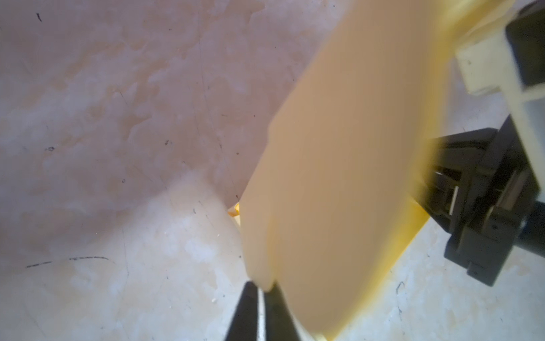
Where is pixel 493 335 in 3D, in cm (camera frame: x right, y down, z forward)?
(24.9, 17.4, 27.2)

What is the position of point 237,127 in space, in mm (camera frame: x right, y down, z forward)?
(-32, -36, 200)

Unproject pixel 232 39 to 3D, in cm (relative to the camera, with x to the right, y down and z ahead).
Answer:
(-3.8, -11.5, 20.7)

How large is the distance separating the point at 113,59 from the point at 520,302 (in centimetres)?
50.1

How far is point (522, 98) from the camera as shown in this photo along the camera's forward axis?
11.0 centimetres

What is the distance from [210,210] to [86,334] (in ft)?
0.363

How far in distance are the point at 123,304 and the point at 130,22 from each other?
206mm

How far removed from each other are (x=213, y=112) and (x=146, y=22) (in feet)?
0.297

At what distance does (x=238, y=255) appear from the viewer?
18.7cm

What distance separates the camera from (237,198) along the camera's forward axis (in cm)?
19.3

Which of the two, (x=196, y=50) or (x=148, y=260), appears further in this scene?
(x=196, y=50)

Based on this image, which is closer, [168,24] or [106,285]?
[106,285]

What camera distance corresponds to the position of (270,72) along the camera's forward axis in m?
0.216

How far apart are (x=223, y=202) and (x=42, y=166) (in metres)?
0.129

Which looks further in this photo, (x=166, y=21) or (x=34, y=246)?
(x=166, y=21)

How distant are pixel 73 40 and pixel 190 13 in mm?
94

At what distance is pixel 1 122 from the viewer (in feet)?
0.476

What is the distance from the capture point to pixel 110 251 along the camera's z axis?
0.520 ft

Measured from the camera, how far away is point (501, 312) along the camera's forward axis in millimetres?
280

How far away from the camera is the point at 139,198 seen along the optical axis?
168 mm

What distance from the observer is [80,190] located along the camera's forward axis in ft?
0.512
